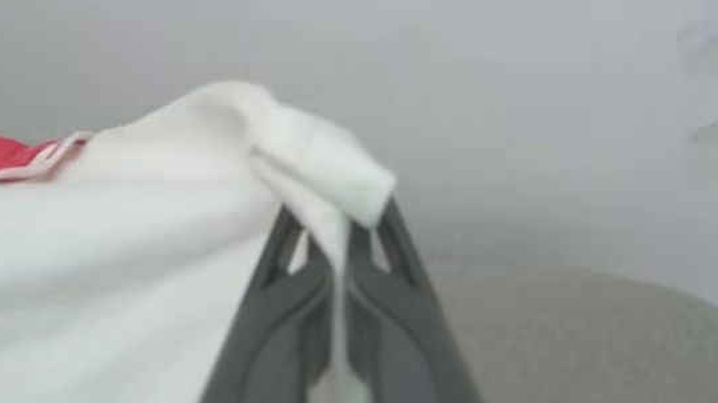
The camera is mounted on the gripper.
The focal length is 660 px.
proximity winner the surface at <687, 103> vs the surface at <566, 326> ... The surface at <566, 326>.
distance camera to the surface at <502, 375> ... 403 millimeters.
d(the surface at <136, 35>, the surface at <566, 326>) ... 395 millimeters.
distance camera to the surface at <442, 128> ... 579 millimeters.
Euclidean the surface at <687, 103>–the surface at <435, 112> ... 213 millimeters.
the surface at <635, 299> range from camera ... 471 millimeters.
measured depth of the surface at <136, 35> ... 519 millimeters.
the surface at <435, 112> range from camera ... 567 millimeters.
